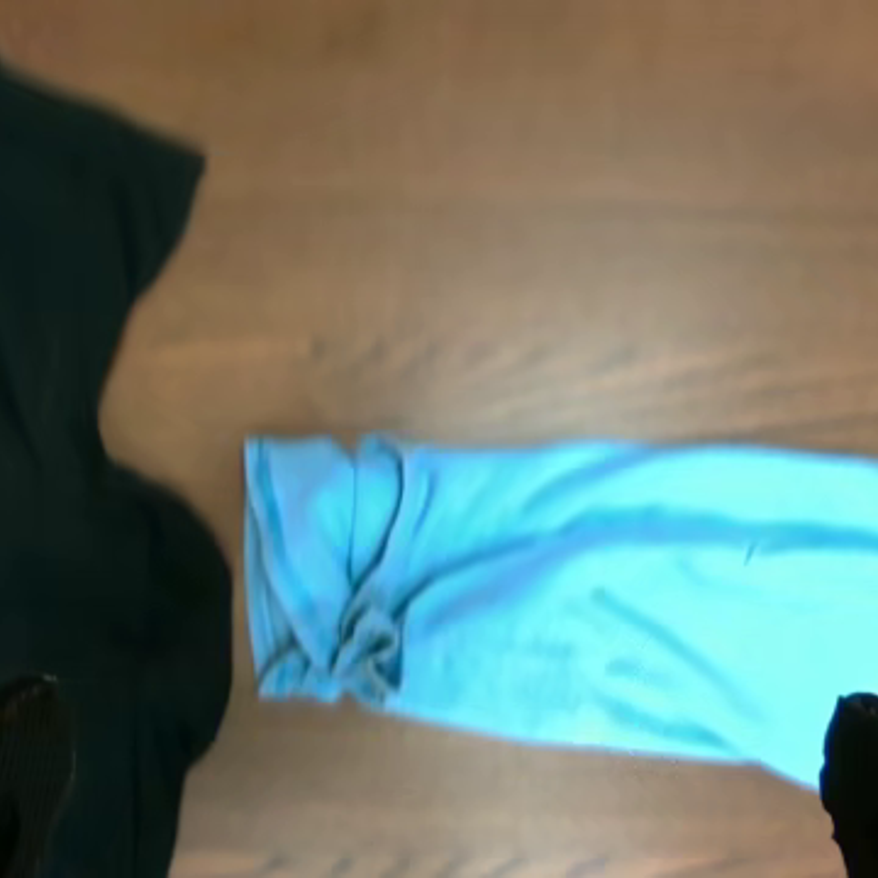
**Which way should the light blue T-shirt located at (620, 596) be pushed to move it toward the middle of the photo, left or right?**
Left

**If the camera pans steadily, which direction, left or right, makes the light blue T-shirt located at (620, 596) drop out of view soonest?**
Left

